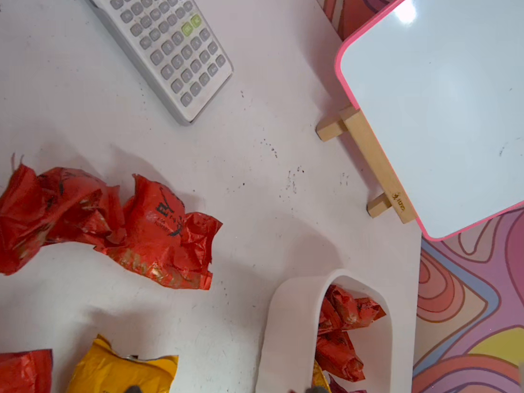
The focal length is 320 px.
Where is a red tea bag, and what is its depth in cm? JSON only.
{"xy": [337, 358], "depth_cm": 32.9}
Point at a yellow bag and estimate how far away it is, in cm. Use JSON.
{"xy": [106, 372], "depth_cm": 18.3}
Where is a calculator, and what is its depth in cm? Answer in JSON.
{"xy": [144, 4], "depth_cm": 23.0}
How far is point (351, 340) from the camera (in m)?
0.386
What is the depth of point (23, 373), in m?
0.147
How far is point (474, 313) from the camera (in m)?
0.591
